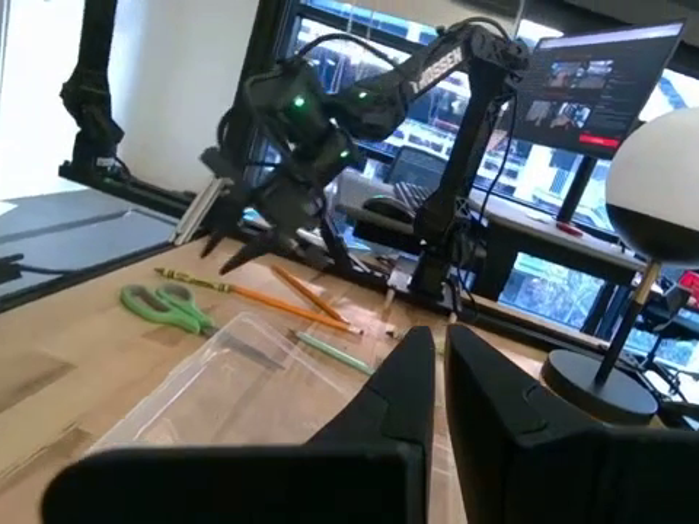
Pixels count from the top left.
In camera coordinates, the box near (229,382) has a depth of 42.2 cm.
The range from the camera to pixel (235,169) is 51.7 cm.
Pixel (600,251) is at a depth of 109.2 cm.
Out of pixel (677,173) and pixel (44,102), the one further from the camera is pixel (44,102).
